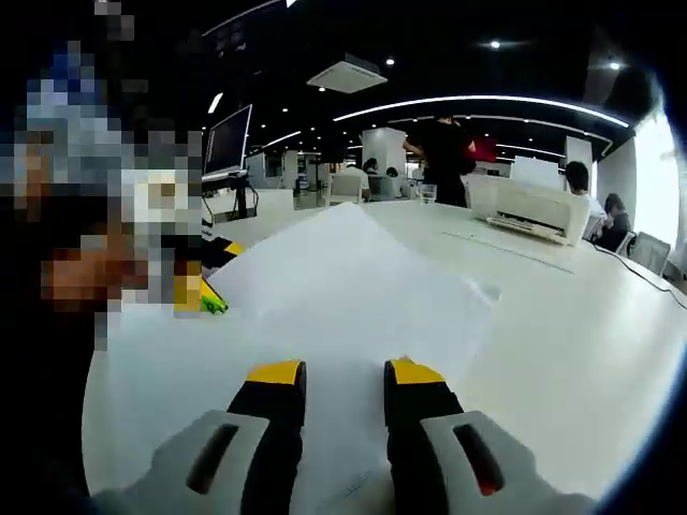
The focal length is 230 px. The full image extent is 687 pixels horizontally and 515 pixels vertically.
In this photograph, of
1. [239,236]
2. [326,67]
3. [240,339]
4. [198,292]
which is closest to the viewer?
[240,339]

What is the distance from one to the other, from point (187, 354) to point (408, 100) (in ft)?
15.868

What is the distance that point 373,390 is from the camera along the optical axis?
0.340 ft

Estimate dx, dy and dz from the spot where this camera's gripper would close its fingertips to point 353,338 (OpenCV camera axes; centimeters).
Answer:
(-0.5, -0.4, 1.5)

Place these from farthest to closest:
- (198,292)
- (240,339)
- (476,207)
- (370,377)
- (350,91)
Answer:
(350,91) > (476,207) > (198,292) > (240,339) > (370,377)

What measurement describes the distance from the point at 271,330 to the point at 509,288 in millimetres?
245

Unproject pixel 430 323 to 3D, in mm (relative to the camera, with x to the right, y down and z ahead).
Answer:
(63, 46, 153)

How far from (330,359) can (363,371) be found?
0.070 feet

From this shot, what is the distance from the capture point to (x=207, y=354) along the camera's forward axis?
0.386 feet

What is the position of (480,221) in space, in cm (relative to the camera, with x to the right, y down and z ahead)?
(41.6, -12.2, 59.5)

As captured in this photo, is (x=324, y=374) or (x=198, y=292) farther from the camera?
(x=198, y=292)

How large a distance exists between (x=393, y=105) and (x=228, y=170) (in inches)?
175.59

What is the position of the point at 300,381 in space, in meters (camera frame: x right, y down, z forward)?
(-0.018, 0.049, 0.082)

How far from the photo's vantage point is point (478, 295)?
185 mm

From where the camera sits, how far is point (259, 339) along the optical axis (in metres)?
0.138

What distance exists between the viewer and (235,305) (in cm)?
17.1

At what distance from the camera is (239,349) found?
128 millimetres

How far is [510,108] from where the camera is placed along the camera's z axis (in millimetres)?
2800

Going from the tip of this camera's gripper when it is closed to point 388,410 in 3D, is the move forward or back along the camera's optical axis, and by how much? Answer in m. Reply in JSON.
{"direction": "back", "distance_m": 0.047}

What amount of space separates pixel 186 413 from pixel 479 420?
0.130m

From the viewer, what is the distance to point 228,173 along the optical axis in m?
0.607

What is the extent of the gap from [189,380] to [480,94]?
4419 millimetres

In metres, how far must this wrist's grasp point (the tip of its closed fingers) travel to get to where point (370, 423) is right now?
0.047

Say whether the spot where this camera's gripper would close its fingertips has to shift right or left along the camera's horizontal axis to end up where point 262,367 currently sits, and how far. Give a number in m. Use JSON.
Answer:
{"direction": "left", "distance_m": 0.047}

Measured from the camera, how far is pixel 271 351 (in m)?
0.129

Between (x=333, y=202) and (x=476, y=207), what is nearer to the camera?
(x=476, y=207)

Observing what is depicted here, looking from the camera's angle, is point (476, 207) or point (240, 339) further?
point (476, 207)
